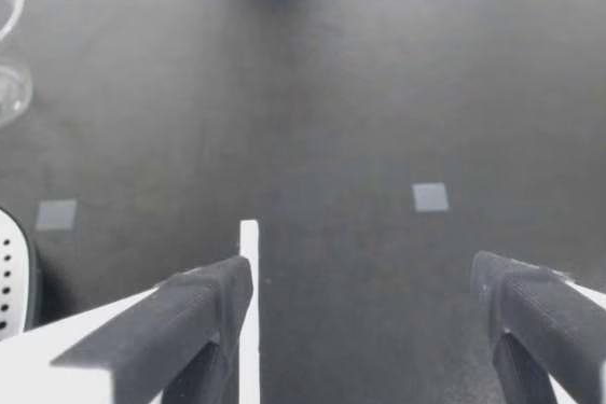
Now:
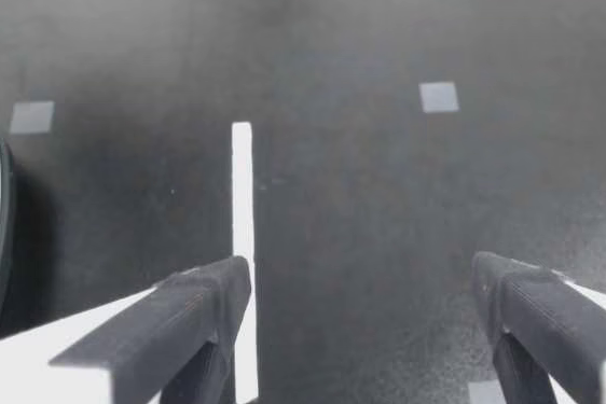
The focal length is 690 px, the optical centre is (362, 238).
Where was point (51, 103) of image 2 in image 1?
[74, 202]
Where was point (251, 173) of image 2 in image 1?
[257, 268]
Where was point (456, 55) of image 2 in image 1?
[445, 159]
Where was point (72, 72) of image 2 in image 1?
[94, 173]
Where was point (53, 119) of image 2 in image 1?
[75, 216]
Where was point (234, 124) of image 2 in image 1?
[242, 221]
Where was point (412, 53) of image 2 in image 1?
[405, 157]
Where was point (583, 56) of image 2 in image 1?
[562, 160]
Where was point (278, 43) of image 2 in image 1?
[283, 147]
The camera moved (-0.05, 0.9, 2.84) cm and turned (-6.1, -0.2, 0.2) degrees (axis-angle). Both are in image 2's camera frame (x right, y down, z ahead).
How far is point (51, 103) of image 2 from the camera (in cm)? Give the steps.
Match in image 1: (74, 202)
Lens distortion: small
Without the rotation = (74, 202) rotated by (6.1, 0.2, -0.2) degrees = (73, 129)
Shift in y = 129 − 103 = 26 px
Pixels from centre = 129 − 238 = -109 px
Depth = (focal length × move down − pixels from centre × move ahead) ÷ shift = (690 × 0.9 − (-109) × 2.84) ÷ 26 = (621 − (-309.56)) ÷ 26 = 930.56 ÷ 26 = 35.8 cm
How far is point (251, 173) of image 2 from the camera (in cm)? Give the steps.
Match in image 1: (257, 268)
Lens distortion: small
Without the rotation = (257, 268) rotated by (6.1, 0.2, -0.2) degrees = (259, 195)
Shift in y = 195 − 173 = 22 px
Pixels from centre = 195 − 238 = -43 px
Depth = (focal length × move down − pixels from centre × move ahead) ÷ shift = (690 × 0.9 − (-43) × 2.84) ÷ 22 = (621 − (-122.12)) ÷ 22 = 743.12 ÷ 22 = 33.8 cm
